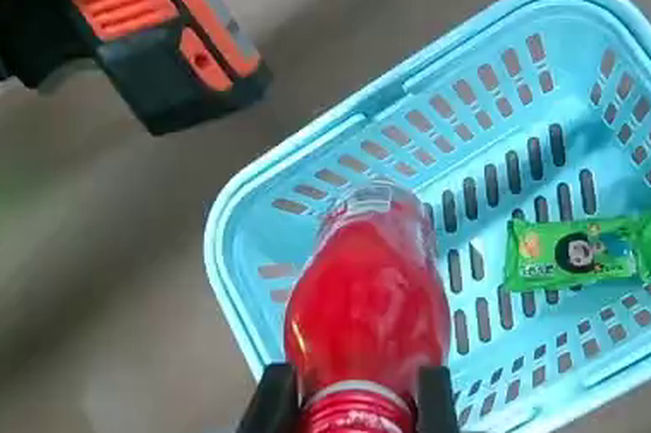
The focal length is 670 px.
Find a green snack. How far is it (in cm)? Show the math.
Pixel: (550, 255)
Opposite edges: (581, 222), (584, 284)
Size in the image = √((584 - 581)² + (284 - 222)²) = 62 px
Physical size ≈ 4.8 cm
Depth = focal length × physical size / size in the image = 670 × 4.8 / 62 = 51.9 cm
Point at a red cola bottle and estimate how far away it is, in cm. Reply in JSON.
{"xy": [366, 322], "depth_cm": 16.5}
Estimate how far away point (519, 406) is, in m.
0.40
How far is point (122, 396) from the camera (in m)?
0.65
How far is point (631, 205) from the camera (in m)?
0.54
